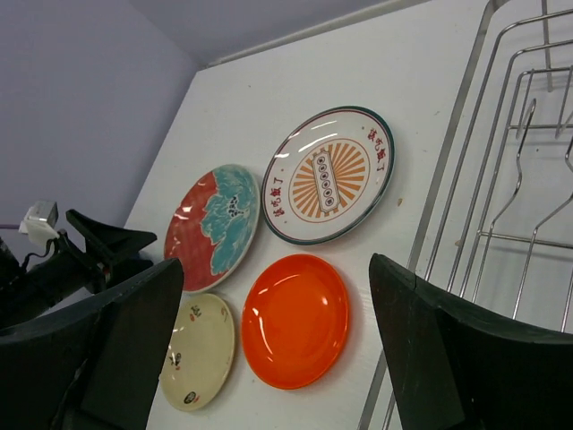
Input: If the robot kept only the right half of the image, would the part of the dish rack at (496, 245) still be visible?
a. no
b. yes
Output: b. yes
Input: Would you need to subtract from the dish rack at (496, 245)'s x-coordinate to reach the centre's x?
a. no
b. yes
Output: b. yes
